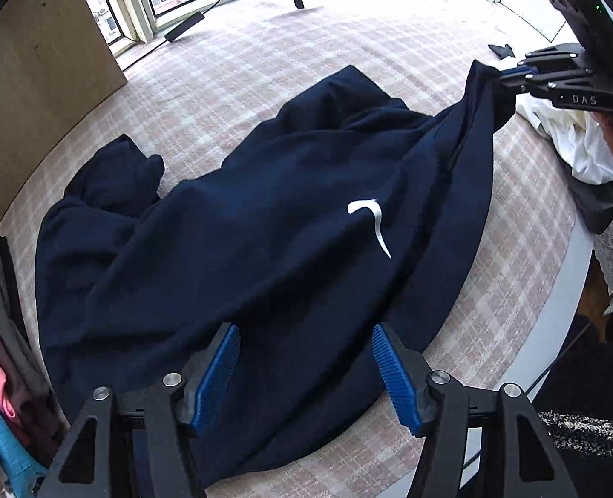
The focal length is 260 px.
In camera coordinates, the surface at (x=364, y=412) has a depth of 157 millimetres.
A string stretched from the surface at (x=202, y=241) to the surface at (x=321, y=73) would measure 227 millimetres.
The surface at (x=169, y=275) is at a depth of 172 millimetres.
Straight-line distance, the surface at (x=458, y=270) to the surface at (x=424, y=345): 62 millimetres.
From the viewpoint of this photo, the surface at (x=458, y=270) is 175 millimetres away.
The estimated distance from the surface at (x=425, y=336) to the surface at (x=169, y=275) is 191 millimetres.
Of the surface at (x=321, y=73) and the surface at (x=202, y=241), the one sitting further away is the surface at (x=321, y=73).
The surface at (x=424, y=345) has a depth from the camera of 168 millimetres.
